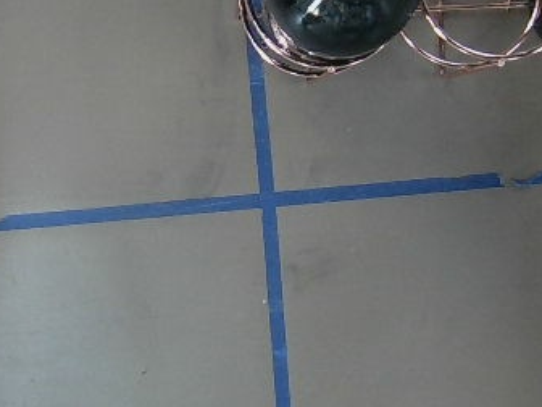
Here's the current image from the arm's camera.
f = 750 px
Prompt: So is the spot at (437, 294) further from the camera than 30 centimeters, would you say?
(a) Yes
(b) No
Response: (a) Yes

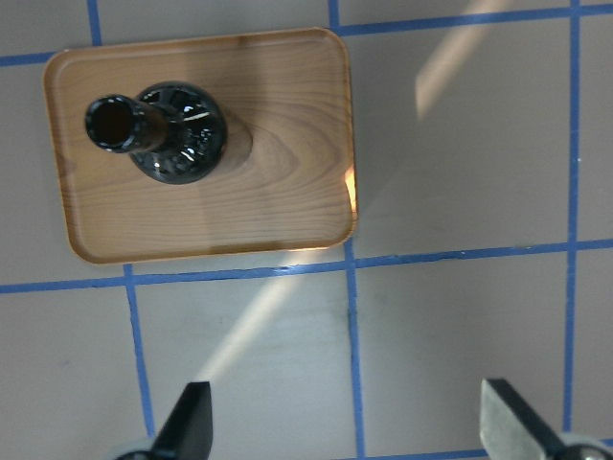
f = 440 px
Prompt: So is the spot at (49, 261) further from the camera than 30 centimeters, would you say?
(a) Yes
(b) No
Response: (a) Yes

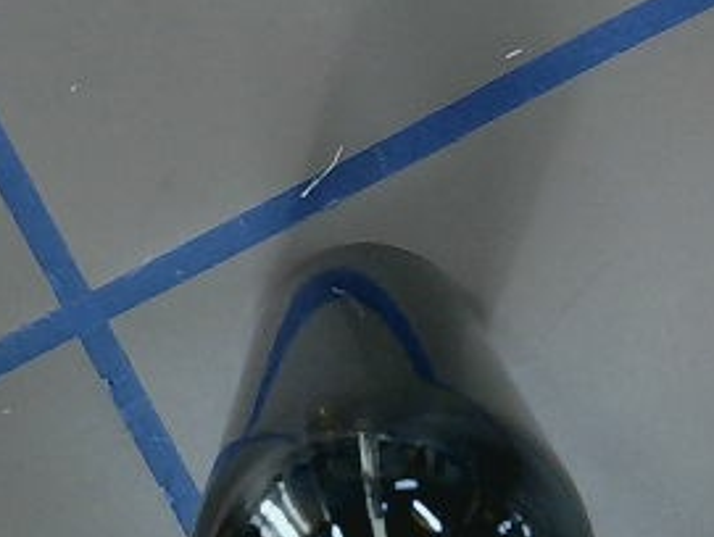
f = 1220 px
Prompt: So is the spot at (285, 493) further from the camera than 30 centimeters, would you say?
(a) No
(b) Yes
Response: (a) No

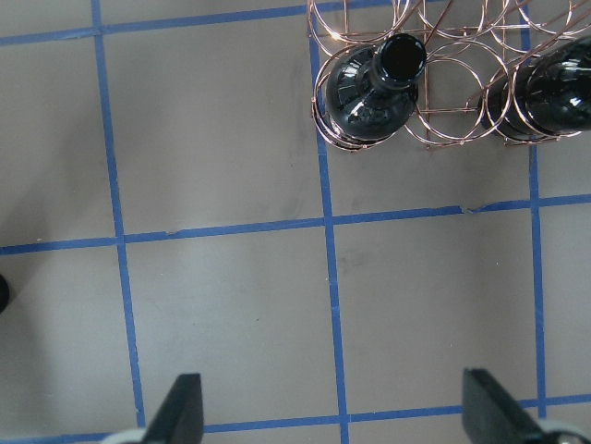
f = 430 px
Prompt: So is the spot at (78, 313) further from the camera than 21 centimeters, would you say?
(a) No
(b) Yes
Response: (b) Yes

